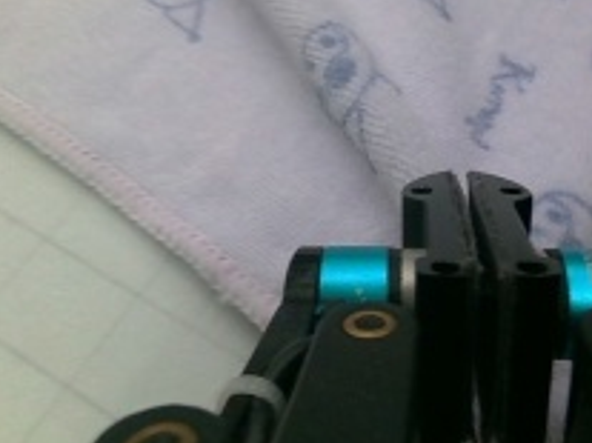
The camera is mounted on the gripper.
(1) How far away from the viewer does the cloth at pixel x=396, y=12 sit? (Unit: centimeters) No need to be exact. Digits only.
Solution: 14
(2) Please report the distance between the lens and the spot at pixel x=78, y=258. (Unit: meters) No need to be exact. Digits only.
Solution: 0.13
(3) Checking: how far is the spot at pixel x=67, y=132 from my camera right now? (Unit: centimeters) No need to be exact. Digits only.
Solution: 14
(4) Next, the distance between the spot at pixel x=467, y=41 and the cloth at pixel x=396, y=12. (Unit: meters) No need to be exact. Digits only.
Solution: 0.02
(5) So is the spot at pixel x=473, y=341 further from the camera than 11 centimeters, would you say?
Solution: Nope.
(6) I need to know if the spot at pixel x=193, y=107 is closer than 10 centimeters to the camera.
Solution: Nope.
